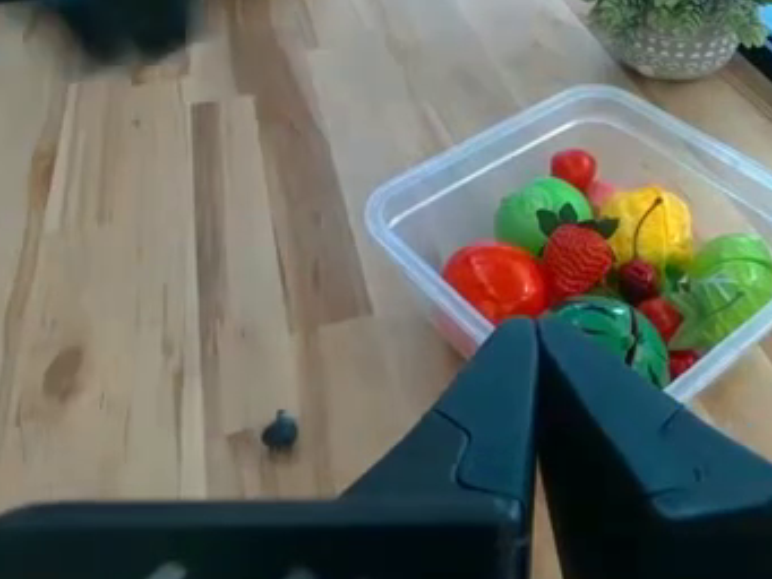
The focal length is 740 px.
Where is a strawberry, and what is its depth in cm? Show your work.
Location: (576, 256)
Endpoints: (541, 255), (611, 248)
Apparent span = sqrt((611 - 541)^2 + (255 - 248)^2) = 70 px
Physical span ≈ 3.4 cm
Depth = focal length * physical span / apparent span = 740 * 3.4 / 70 = 35.9 cm
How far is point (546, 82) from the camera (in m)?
0.540
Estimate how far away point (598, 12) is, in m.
0.500
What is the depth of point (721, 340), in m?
0.326
